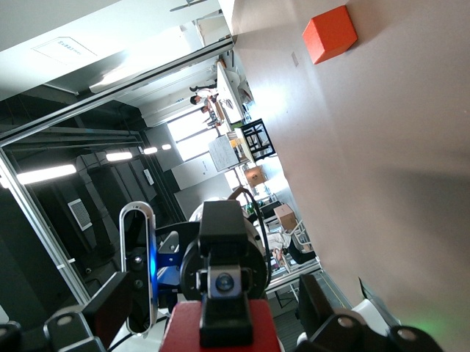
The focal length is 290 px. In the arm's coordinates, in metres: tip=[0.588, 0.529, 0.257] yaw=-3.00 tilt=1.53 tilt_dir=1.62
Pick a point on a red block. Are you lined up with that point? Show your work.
Red block: at (330, 35)
Going straight down, the gripper lands: right of the image
Gap right in the image: about -0.172 m
Gap up in the image: about -0.220 m
Image right, in the arm's axes = (cos(yaw), sin(yaw)) = (cos(-3.00), sin(-3.00)) = (-0.990, -0.141)
Image up, in the arm's axes = (-sin(yaw), cos(yaw)) = (0.141, -0.990)
Move = gap right * image right + gap up * image up = -0.172 * (-0.990, -0.141) + (-0.220) * (0.141, -0.990) = (0.139, 0.242) m
Target = tip + move = (0.588, 0.529) + (0.139, 0.242) = (0.727, 0.771) m
Distance to move = sqrt(0.139^2 + 0.242^2) = 0.279 m
Lined up (within 0.02 m)? 0.279 >= 0.02, so no
